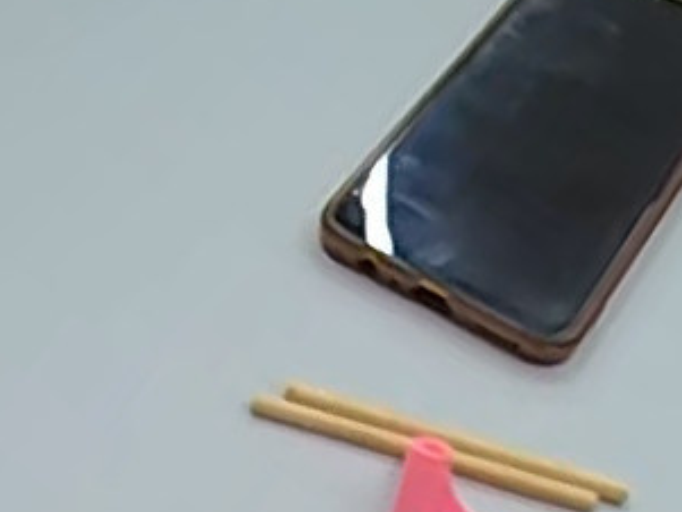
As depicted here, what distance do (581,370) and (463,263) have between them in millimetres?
41

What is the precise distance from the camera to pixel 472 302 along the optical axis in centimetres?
37.3

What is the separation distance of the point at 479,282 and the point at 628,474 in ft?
0.206

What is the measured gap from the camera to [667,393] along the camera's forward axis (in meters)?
0.372

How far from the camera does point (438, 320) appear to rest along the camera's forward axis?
376mm

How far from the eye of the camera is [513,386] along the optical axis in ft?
1.202

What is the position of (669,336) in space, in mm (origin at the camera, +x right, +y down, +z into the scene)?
(87, 22, 386)

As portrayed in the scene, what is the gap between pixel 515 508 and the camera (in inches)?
13.27

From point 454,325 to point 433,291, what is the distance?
10 mm

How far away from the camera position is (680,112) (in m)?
0.431

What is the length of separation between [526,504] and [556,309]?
60mm

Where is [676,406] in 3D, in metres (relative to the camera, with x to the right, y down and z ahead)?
(0.086, 0.039, 0.369)

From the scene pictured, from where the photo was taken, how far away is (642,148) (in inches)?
16.49

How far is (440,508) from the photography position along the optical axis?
1.057ft

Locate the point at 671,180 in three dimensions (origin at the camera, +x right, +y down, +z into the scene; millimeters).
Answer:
(94, -21, 412)

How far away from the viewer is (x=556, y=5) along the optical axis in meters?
0.461
